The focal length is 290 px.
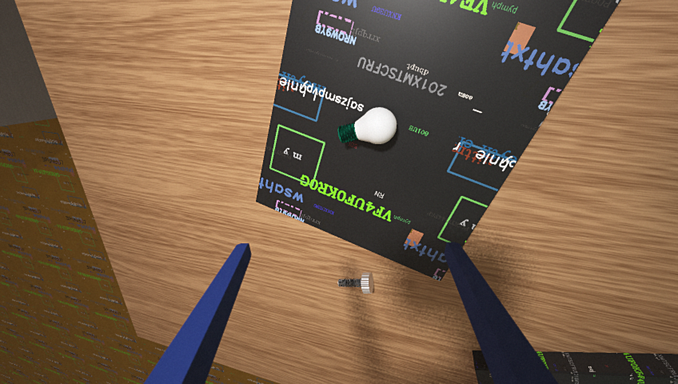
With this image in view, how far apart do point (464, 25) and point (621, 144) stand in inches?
5.07

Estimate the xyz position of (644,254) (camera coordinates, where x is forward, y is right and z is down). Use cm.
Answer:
(20.6, 21.8, 4.4)

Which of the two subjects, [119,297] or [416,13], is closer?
[416,13]

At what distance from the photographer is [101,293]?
1.68 metres

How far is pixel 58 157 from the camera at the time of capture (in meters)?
1.31

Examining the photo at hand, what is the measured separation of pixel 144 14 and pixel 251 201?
0.18 m

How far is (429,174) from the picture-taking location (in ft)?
0.65

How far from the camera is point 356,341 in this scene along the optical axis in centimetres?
32.4

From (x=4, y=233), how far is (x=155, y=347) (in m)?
1.11

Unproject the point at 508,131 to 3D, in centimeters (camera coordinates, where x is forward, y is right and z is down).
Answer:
(17.5, 10.3, -3.7)

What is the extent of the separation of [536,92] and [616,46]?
2.19 inches

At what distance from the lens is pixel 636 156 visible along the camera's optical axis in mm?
185

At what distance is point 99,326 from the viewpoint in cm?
184.1

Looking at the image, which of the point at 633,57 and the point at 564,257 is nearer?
the point at 633,57

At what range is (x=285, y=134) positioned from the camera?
0.22 meters

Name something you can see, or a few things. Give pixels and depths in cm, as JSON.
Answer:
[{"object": "bulb", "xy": [370, 127], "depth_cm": 17.5}, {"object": "bolt", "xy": [359, 282], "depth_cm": 27.3}, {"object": "book", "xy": [440, 102], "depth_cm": 18.0}]

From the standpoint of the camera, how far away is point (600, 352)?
0.807 feet
